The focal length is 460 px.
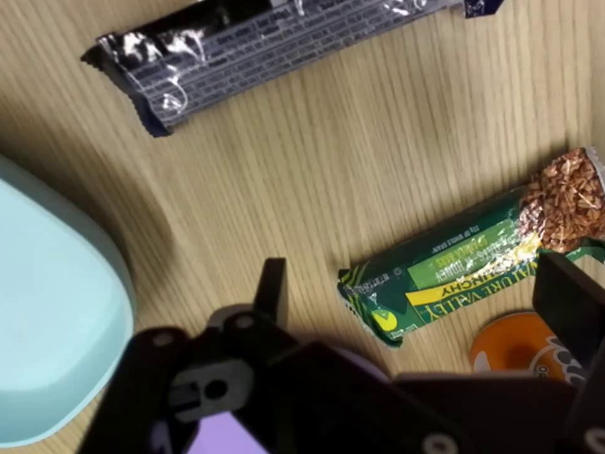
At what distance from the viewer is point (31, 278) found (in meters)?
0.257

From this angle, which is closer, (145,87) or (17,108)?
(145,87)

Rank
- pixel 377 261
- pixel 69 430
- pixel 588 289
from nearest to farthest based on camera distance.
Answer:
pixel 588 289
pixel 377 261
pixel 69 430

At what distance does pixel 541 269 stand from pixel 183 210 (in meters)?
0.163

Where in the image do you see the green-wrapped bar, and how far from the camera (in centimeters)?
(476, 255), 21.1 centimeters

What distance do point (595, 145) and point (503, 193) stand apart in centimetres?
4.5

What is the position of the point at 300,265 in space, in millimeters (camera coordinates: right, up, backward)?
(-1, -21, -246)

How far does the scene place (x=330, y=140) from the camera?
21.1cm

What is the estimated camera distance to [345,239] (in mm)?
237

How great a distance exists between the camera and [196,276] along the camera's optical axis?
25.2 cm

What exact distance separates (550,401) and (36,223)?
24.0 cm

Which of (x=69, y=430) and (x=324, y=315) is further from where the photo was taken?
(x=69, y=430)

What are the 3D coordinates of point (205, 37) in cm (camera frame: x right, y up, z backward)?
(-3.6, 7.1, -17.4)

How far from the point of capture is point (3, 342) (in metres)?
0.281

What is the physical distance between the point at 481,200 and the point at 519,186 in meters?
0.019

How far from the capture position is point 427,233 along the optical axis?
0.736 ft

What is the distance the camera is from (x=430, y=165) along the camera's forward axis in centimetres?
21.4

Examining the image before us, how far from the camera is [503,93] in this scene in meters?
0.196
